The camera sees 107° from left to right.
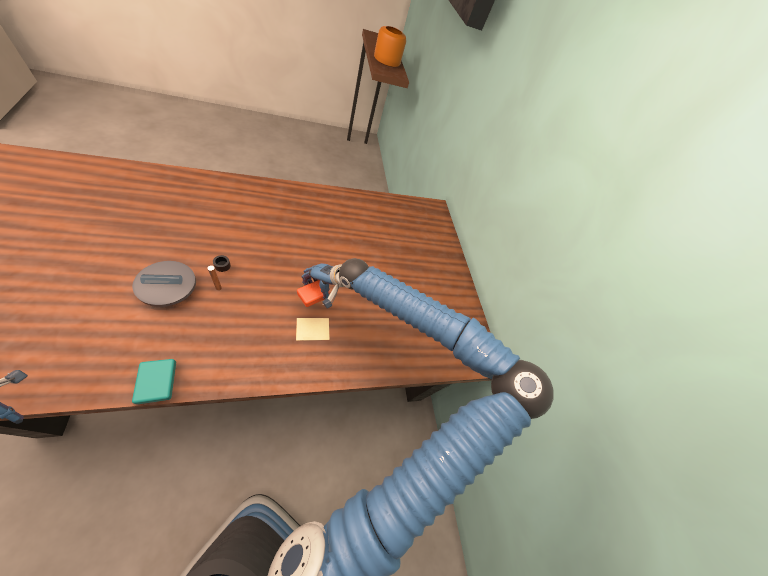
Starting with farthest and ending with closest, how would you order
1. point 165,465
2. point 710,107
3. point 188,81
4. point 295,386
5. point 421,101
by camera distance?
point 188,81 → point 421,101 → point 165,465 → point 295,386 → point 710,107

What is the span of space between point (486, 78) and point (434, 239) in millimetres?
791

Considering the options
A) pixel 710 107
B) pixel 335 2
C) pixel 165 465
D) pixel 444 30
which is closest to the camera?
pixel 710 107

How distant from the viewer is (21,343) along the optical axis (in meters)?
0.832

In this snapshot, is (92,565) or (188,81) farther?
(188,81)

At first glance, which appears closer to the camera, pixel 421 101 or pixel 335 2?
pixel 421 101

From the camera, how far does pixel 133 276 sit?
1013mm

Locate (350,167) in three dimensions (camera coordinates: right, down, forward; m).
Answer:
(-0.331, -1.192, 2.850)

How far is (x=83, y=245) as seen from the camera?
102.4 cm

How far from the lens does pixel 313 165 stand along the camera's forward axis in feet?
8.920

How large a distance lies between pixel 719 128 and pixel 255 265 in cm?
136.9

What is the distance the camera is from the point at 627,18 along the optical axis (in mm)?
786

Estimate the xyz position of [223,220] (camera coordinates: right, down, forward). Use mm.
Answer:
(-688, -289, 1235)

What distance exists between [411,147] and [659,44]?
1.703 meters

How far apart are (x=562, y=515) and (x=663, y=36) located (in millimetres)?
1379

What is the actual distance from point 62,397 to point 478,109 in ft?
6.273

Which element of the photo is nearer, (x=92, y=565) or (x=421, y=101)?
(x=92, y=565)

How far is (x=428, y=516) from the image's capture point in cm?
50.0

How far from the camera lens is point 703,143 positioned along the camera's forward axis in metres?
0.632

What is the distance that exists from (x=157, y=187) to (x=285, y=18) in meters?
2.102

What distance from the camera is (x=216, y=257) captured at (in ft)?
3.604

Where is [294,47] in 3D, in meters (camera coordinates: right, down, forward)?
(-0.784, -2.106, 2.522)

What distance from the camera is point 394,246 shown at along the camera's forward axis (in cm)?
142.0
